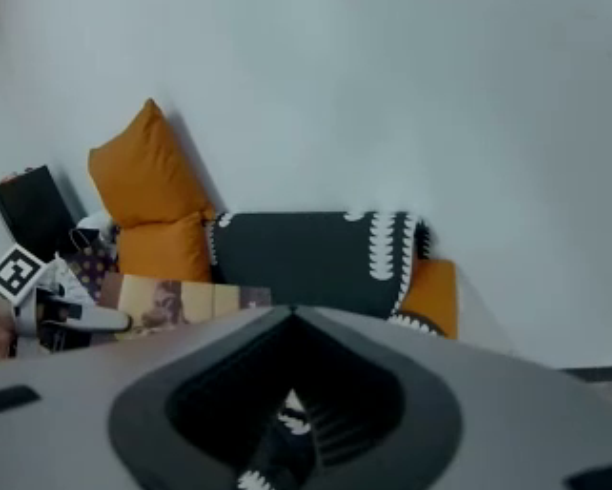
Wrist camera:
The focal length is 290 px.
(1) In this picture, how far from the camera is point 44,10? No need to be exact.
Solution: 694 millimeters
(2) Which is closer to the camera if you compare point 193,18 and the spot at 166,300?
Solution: the spot at 166,300
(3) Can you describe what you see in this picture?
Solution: Cushions, a patterned dark blanket and assorted items sit against a plain wall, with a grey gripper part filling the bottom of the view.
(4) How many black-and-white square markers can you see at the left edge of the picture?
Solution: Just one.
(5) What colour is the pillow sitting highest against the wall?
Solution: It is orange.
